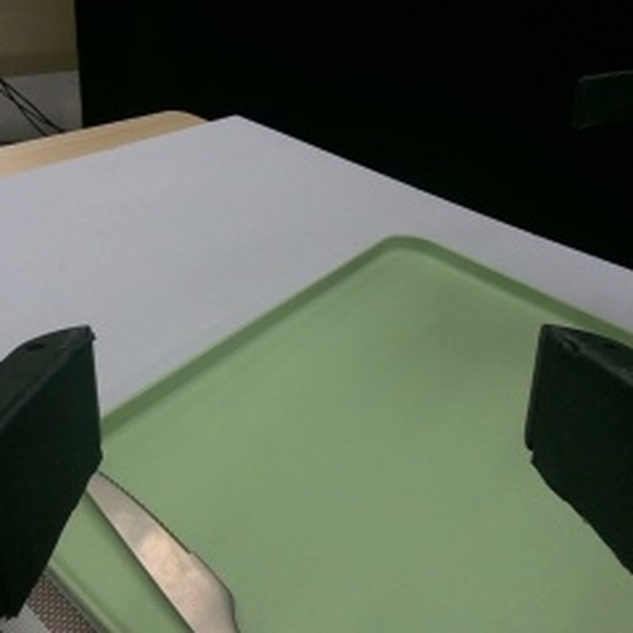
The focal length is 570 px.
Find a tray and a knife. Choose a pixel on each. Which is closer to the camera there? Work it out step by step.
Tray: at (396, 383), depth: about 35.4 cm
Knife: at (162, 555), depth: about 23.6 cm
Compare the depths: 23.6 < 35.4
Closer: knife
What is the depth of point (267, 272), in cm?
43.9
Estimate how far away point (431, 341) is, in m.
0.394
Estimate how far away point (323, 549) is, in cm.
25.3
